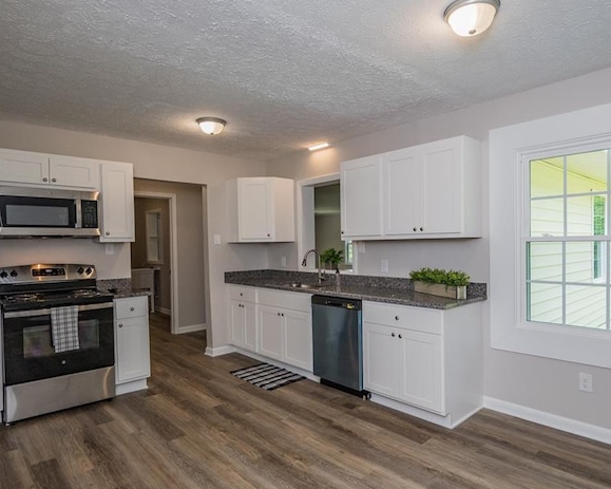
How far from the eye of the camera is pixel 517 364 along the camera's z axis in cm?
293

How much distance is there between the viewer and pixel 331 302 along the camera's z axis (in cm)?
346

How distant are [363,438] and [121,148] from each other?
3.54 meters

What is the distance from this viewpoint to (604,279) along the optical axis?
2591 mm

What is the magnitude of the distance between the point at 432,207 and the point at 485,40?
1.25 metres

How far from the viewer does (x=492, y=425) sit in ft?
9.18

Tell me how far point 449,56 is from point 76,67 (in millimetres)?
2278

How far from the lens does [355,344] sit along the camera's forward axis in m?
3.27

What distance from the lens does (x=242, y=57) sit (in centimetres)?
233

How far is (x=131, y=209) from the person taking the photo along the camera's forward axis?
3.83 metres

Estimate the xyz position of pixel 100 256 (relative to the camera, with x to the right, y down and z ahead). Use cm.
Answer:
(-203, 12, 389)

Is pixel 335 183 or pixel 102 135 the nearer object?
pixel 102 135

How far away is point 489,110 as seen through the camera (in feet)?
10.1

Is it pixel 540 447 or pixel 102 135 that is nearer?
pixel 540 447

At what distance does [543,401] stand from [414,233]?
1539 millimetres

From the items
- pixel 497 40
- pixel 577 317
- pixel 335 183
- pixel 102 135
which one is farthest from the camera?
pixel 335 183

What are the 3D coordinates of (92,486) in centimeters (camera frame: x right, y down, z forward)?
(-119, 135, 218)

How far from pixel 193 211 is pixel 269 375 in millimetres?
3161

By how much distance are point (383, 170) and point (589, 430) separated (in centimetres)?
240

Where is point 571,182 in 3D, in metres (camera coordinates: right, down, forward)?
(1.87, -0.44, 2.73)

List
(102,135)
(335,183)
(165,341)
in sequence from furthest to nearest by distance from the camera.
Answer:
(165,341), (335,183), (102,135)

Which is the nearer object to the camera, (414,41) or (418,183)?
(414,41)

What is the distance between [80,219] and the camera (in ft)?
11.4
